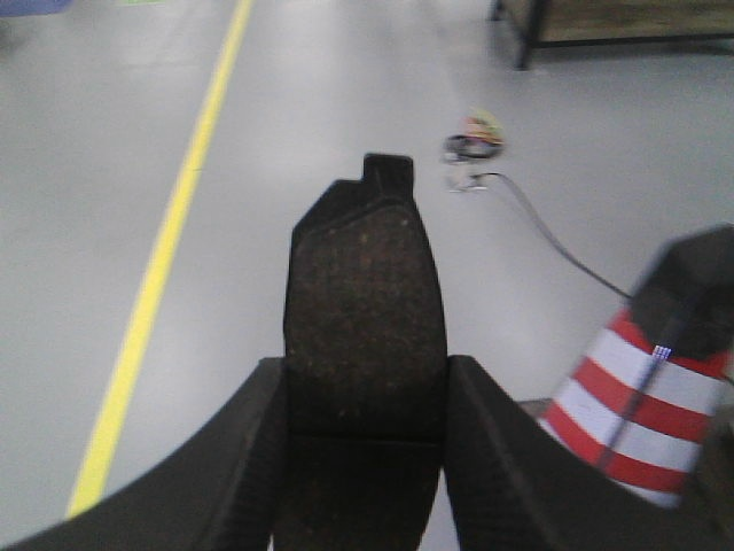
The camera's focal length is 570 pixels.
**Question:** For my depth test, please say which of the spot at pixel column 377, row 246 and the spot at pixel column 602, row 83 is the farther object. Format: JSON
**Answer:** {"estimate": "spot at pixel column 602, row 83"}

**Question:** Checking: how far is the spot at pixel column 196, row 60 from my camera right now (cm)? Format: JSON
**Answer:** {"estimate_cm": 276}

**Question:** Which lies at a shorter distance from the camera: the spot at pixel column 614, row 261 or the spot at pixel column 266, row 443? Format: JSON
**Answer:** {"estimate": "spot at pixel column 266, row 443"}

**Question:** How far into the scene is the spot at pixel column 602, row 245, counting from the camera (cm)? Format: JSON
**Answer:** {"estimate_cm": 171}

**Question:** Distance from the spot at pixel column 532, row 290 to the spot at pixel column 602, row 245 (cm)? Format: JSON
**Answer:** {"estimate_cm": 31}

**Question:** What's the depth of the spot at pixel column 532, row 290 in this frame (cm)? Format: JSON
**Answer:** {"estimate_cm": 157}

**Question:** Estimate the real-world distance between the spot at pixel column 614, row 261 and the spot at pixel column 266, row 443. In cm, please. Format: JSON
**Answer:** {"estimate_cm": 172}

